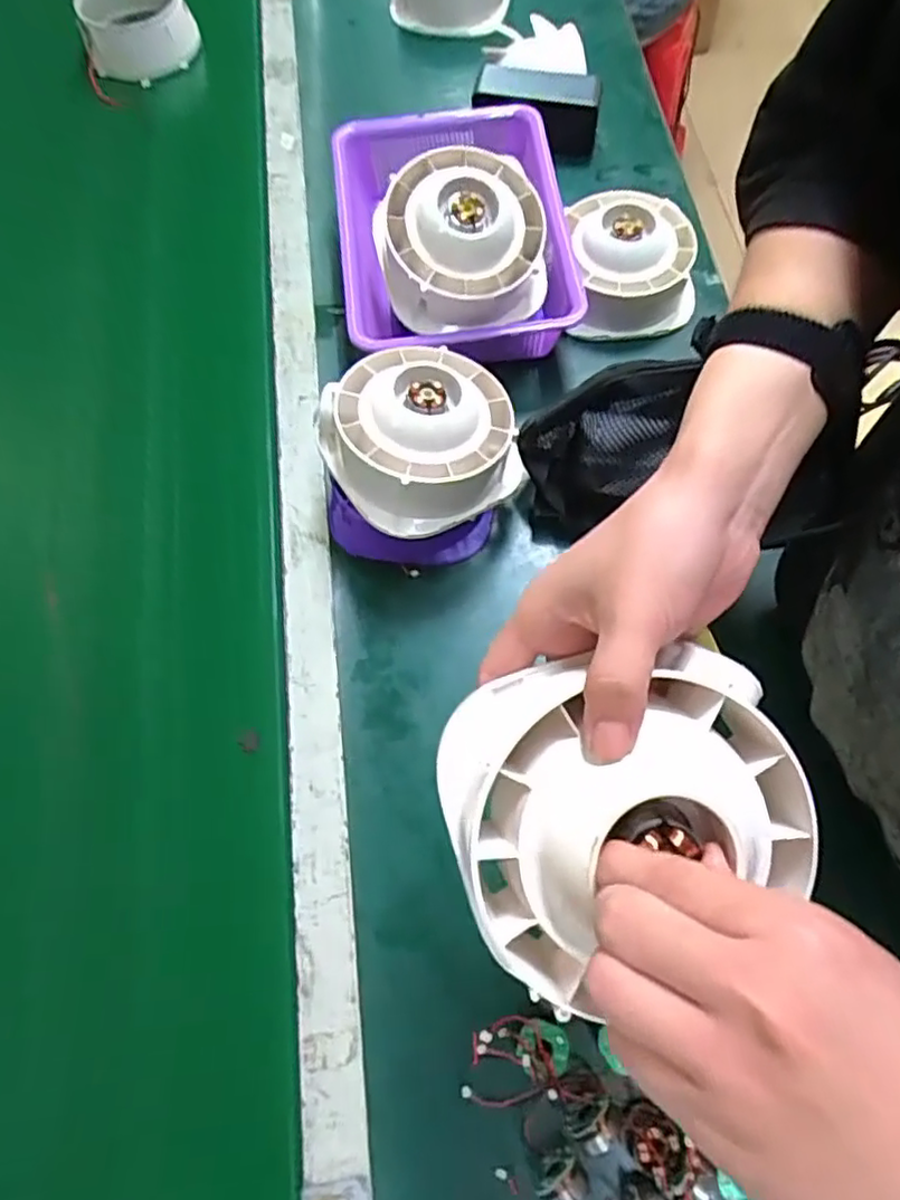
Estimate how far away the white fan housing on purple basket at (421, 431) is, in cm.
52.5
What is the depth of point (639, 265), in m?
0.628
